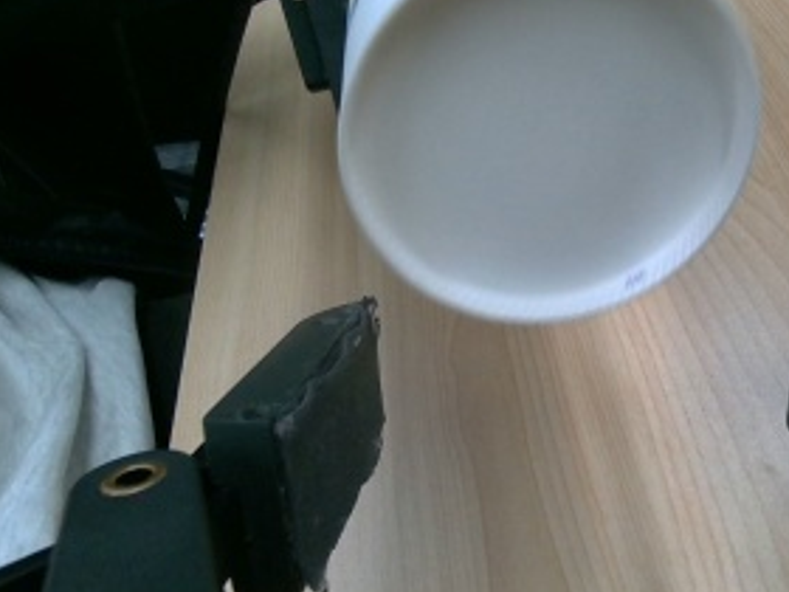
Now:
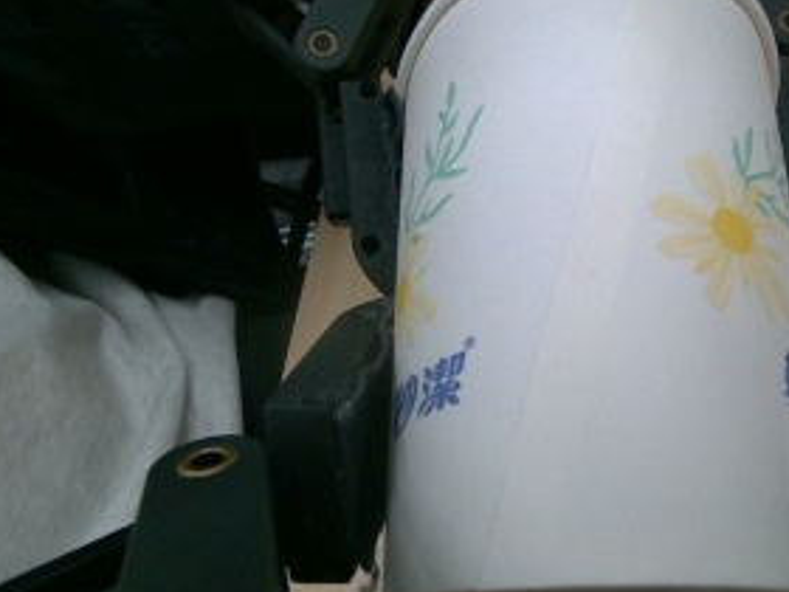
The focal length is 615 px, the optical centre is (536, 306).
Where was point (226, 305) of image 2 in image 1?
[124, 287]
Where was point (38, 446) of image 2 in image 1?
out of view
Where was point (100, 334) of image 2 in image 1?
out of view
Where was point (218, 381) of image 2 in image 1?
[121, 364]
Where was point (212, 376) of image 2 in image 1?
[114, 358]
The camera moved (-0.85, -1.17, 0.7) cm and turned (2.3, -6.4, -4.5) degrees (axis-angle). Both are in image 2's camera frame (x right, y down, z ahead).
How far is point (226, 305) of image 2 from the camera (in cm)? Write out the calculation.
In image 1: (124, 287)
Lens distortion: small
Without the rotation = (124, 287) rotated by (-2.3, 6.4, 4.5) degrees = (219, 285)
Parallax in y = 285 − 305 = -20 px
Pixels from centre = 285 − 306 = -21 px
Depth = (focal length × move down − pixels from centre × move ahead) / parallax = (615 × (-1.17) − (-21) × 0.7) / (-20) = (-719.55 − (-14.7)) / (-20) = -704.85 / (-20) = 35.2 cm
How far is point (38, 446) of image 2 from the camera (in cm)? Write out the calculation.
In image 1: out of view, so can't triangulate
Depth by eye ≈ 24.0 cm
